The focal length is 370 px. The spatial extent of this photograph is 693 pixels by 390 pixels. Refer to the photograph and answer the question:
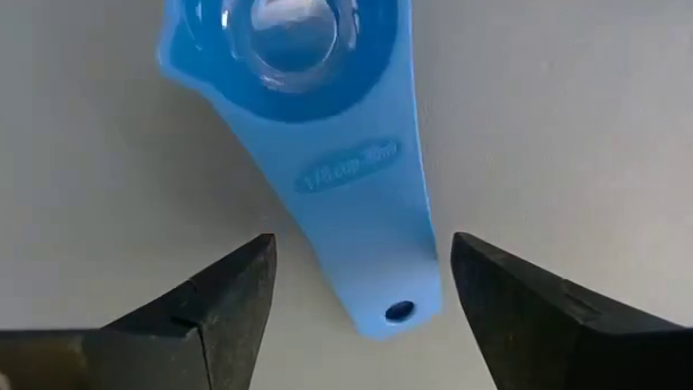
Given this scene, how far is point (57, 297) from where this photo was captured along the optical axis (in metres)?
0.120

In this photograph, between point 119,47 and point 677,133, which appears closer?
point 119,47

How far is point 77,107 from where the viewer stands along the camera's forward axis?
10.8 cm

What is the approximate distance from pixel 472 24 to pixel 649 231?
10.1 centimetres

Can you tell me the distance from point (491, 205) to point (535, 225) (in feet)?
0.061

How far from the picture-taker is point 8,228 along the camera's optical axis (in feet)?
0.373

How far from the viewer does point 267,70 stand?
8.8 centimetres

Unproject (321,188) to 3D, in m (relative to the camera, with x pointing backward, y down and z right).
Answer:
(-0.091, -0.002, -0.006)

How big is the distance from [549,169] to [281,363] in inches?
4.60

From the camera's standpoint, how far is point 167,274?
0.122 meters

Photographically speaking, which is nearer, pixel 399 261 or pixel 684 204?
pixel 399 261

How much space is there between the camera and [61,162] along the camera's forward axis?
0.365 feet

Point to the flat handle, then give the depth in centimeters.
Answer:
[368,249], 10.5 centimeters

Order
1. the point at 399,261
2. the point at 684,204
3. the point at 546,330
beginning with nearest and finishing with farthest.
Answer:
the point at 546,330 < the point at 399,261 < the point at 684,204

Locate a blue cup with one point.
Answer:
[317, 124]

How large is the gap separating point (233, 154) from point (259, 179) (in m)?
0.011

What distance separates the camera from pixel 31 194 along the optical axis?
0.368 ft

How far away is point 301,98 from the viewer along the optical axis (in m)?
0.087

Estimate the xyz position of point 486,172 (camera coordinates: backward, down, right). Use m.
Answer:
(-0.126, -0.007, 0.047)
